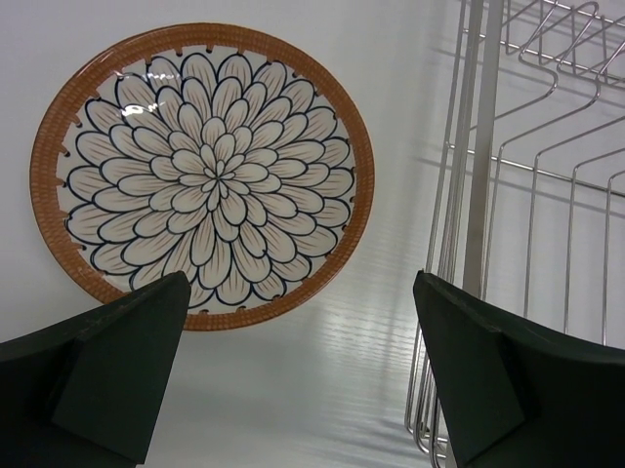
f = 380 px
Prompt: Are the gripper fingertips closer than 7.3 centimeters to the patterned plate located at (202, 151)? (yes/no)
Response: No.

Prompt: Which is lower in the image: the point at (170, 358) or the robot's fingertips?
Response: The point at (170, 358).

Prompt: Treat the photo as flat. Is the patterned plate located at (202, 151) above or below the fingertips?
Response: Above.

